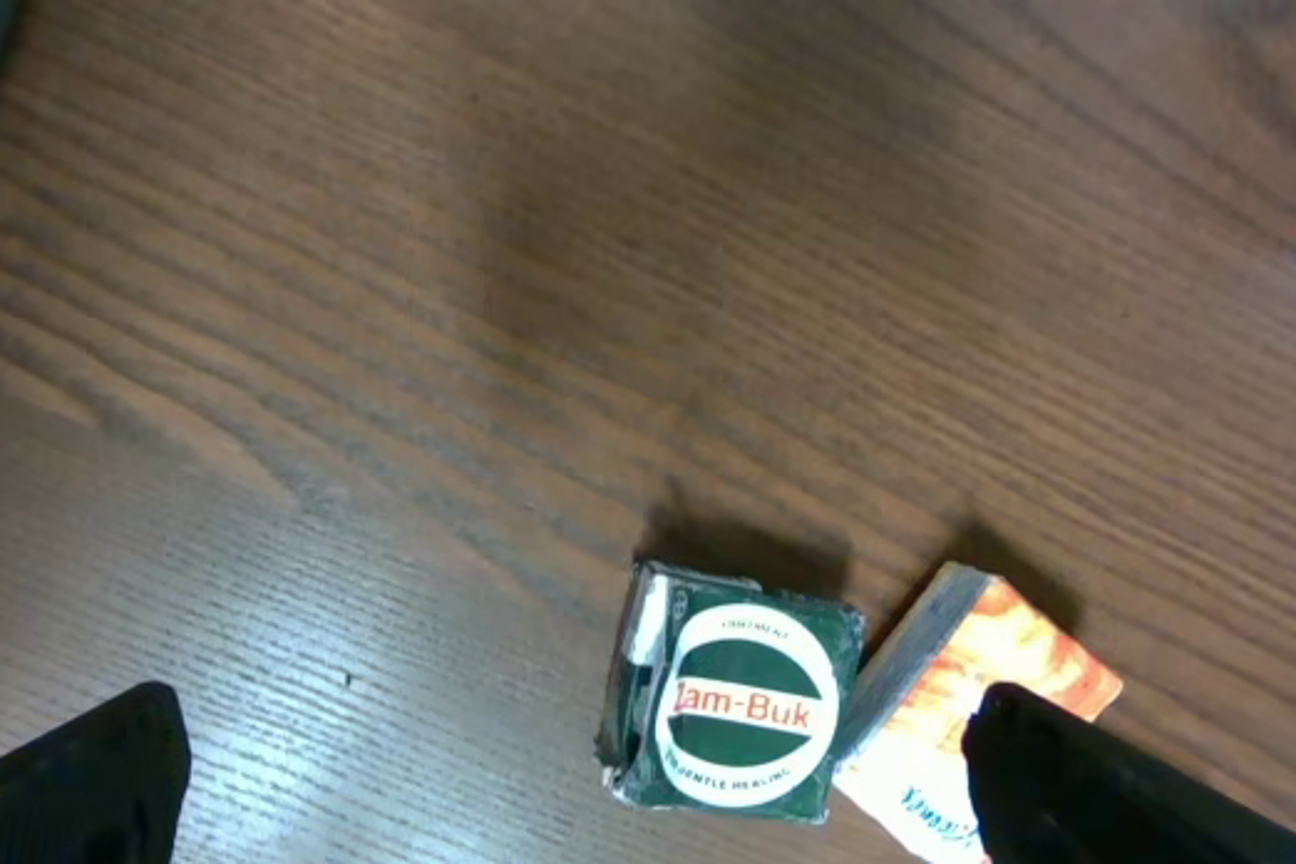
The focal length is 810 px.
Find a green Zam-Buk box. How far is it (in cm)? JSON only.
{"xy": [731, 674], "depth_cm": 21.4}
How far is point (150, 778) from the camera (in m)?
0.089
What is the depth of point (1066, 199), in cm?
24.6
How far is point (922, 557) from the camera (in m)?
0.248
